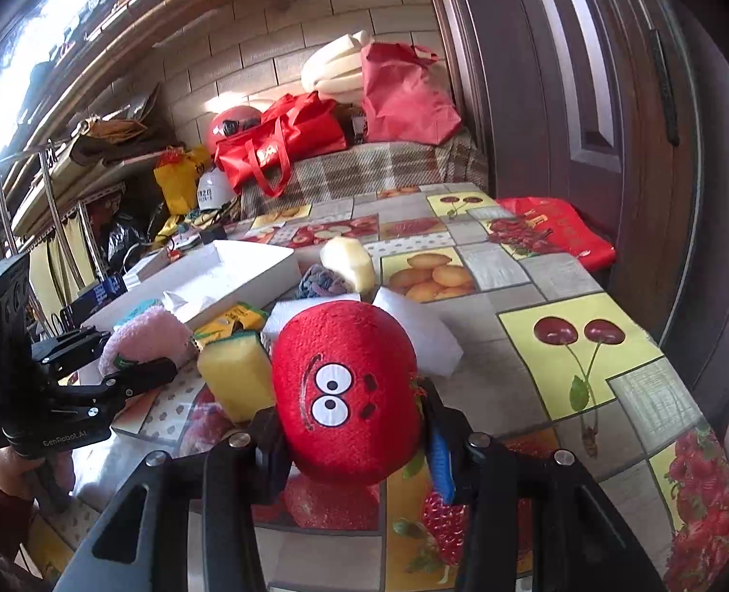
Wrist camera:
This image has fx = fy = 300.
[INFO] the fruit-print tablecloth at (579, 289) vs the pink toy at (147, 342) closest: the pink toy
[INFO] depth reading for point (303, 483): 14.4 cm
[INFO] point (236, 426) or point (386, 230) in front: point (236, 426)
